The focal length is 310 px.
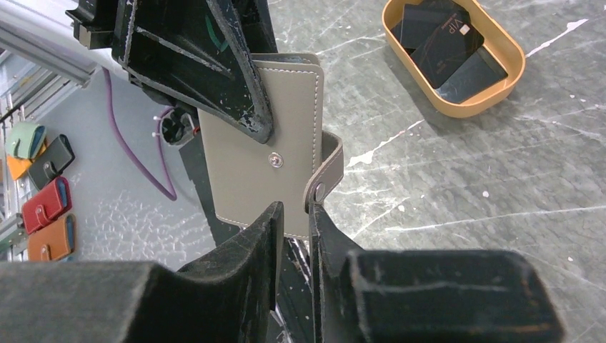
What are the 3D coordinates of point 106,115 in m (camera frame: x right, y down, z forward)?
(-0.413, -0.111, 0.627)

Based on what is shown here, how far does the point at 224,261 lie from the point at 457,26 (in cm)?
42.6

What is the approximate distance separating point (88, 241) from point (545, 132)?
2.370ft

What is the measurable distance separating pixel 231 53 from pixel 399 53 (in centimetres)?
31.3

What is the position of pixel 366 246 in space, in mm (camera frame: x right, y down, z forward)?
(73, 95, 386)

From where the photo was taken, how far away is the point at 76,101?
67.8 centimetres

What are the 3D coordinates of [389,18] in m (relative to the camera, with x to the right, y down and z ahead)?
(0.109, -0.203, 0.413)

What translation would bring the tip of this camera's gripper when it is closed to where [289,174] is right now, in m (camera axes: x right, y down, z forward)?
(-0.005, -0.016, 0.024)

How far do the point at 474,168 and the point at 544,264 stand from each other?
119mm

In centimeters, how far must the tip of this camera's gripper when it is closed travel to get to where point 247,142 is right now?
5.3

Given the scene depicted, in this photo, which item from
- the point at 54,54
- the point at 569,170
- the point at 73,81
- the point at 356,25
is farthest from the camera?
the point at 73,81

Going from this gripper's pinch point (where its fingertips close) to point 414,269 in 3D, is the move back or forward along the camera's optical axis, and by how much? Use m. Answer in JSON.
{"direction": "back", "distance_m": 0.116}

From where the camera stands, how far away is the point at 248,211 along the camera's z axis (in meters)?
0.196

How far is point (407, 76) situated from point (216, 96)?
330 mm

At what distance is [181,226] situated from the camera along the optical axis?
1.604 feet

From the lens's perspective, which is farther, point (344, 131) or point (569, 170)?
point (344, 131)

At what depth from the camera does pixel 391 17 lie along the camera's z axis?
1.356 feet

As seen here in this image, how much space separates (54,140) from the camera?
2.105ft

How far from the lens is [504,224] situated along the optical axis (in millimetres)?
339

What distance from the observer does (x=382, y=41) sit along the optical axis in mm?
449

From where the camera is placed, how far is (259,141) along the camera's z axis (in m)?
0.167

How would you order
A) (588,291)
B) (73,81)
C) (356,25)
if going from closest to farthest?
1. (588,291)
2. (356,25)
3. (73,81)

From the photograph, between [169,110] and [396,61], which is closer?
[396,61]

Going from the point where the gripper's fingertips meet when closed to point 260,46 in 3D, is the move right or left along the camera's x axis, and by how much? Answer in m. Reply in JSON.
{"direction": "left", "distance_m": 0.019}

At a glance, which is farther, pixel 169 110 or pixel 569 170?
pixel 169 110

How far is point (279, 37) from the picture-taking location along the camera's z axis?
1.702 feet

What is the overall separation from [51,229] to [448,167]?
69.5cm
